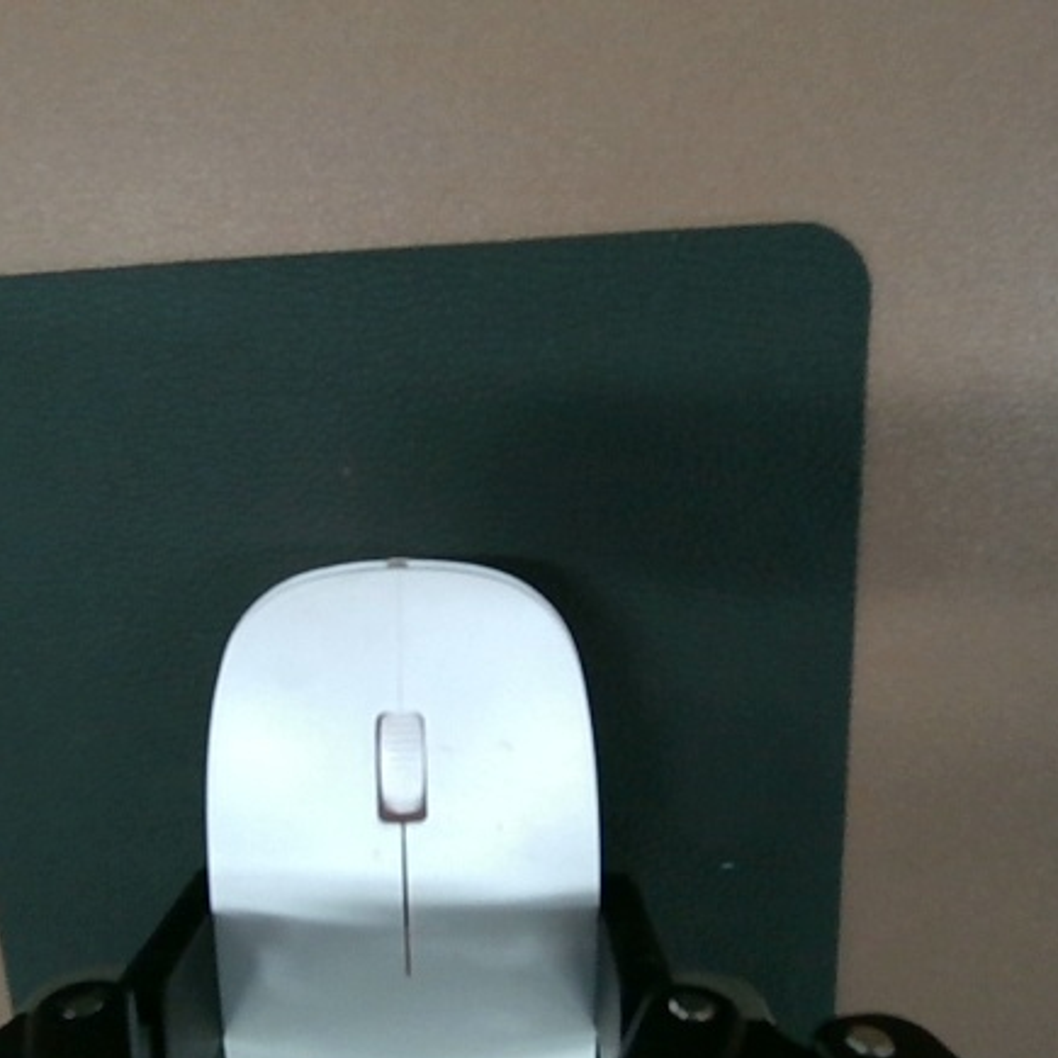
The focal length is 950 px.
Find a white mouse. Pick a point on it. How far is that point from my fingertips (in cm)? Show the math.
Where the fingertips would meet: at (413, 950), depth ≈ 16.4 cm
White mouse: at (402, 801), depth ≈ 13.9 cm
Forward = object depth − fingertip depth = 13.9 − 16.4 = -2.5 cm
Right of the fingertips ≈ 0.0 cm
Down from the fingertips ≈ -3.2 cm
Total distance = √(forward² + right² + down²) = √((-2.5)² + 0.0² + (-3.2)²) = 4.1 cm
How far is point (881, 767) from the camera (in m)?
0.162
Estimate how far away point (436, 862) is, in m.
0.140
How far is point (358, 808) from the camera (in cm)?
14.0
